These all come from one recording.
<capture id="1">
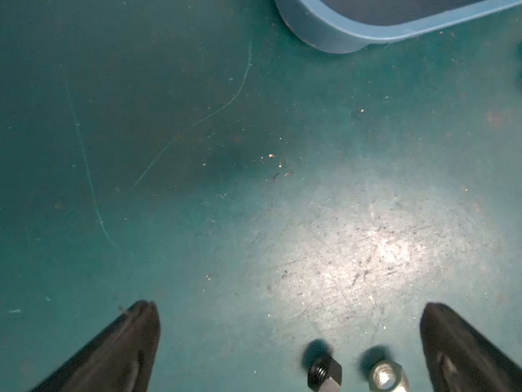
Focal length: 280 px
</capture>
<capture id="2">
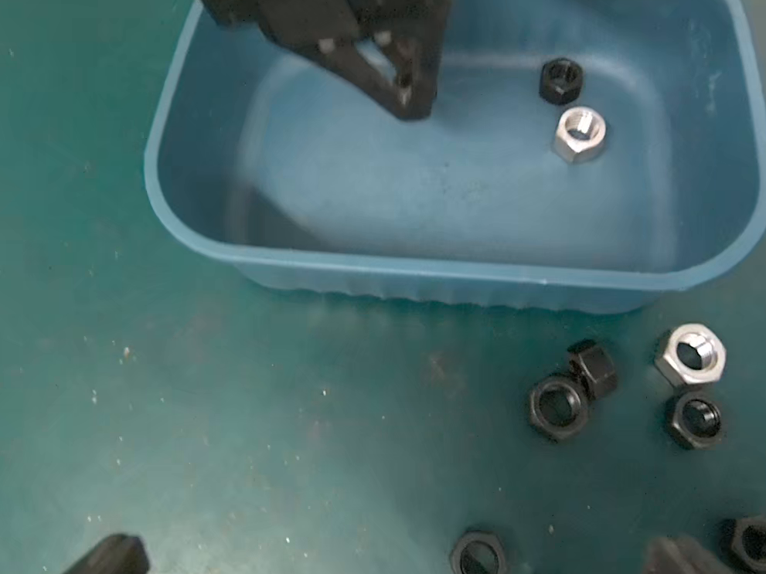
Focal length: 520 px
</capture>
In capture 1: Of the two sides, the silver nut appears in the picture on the right.
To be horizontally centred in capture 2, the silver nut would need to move left.
